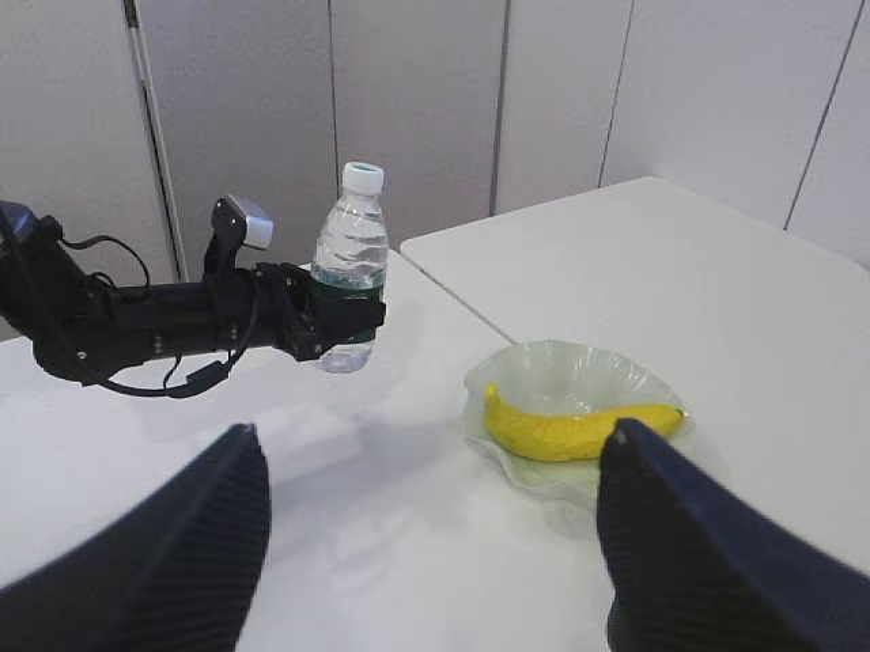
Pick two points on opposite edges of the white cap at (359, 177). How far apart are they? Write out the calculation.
Actual span ~ 3.1 cm
Endpoints: (343, 174), (382, 182)
Span in pixels = sqrt((382 - 343)**2 + (182 - 174)**2) = 40 px
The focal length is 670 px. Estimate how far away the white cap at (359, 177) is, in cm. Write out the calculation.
Distance = focal length * actual span / span in pixels = 670 * 3.1 / 40 = 51.9 cm
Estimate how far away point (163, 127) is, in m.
1.32
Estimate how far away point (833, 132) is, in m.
1.03
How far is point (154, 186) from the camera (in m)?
1.36
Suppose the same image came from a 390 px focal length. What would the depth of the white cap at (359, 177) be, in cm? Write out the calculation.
Distance = focal length * actual span / span in pixels = 390 * 3.1 / 40 = 30.2 cm
